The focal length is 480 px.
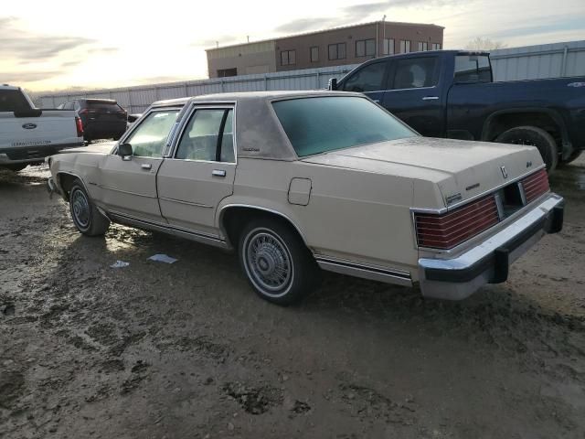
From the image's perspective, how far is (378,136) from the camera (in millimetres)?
3992

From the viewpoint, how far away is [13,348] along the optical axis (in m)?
3.32

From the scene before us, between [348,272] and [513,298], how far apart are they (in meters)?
1.48

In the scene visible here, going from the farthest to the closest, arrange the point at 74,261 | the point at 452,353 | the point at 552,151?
the point at 552,151 > the point at 74,261 > the point at 452,353

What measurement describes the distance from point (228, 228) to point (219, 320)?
0.76 metres

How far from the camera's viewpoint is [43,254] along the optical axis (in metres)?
5.32

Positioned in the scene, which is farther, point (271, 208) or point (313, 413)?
point (271, 208)

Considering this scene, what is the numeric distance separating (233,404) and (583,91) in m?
6.18

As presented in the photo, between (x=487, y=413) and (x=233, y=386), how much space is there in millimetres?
1395

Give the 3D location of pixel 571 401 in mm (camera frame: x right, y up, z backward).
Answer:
(1483, -964, -2549)

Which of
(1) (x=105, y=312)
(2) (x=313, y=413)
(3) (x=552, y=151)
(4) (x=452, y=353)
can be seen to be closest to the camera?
(2) (x=313, y=413)

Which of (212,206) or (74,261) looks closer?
(212,206)

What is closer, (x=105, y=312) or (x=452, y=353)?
(x=452, y=353)

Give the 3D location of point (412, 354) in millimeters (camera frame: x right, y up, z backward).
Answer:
(767, -860, -3062)

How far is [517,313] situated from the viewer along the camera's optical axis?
3475mm

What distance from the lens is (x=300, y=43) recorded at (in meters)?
47.5

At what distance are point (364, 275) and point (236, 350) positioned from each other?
3.23 feet

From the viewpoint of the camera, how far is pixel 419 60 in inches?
303

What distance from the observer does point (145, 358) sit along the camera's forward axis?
10.3ft

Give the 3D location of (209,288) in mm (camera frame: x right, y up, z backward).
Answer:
(-724, -604, -4203)

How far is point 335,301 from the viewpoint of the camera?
151 inches

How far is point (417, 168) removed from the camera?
9.50 ft

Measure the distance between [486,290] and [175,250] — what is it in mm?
3184
